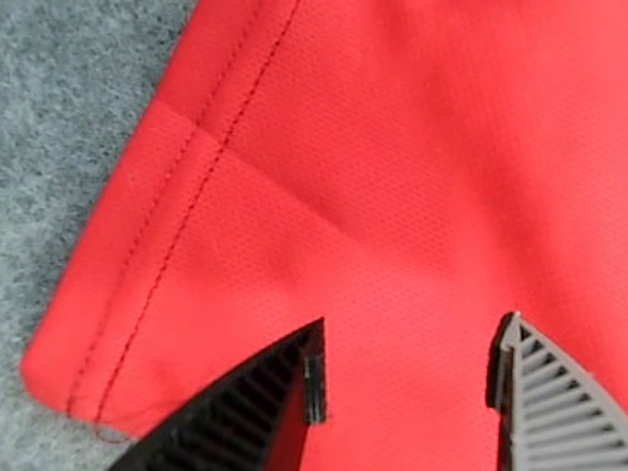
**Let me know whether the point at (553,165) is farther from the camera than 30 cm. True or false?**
false

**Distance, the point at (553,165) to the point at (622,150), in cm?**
approx. 1.9 cm

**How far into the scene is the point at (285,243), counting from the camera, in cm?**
approx. 15.3 cm

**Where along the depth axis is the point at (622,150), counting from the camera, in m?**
approx. 0.156 m

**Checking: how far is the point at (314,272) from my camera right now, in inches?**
approx. 6.1 in

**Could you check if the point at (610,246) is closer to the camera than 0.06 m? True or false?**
false

